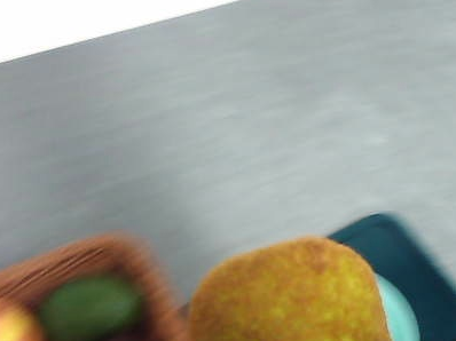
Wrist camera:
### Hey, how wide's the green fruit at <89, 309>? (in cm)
Close to 4.9cm.

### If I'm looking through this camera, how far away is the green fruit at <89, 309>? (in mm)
It's 396mm away.

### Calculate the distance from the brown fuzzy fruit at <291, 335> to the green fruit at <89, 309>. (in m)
~0.332m

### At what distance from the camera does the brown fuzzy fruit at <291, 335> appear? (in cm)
Estimated at 10.4cm.

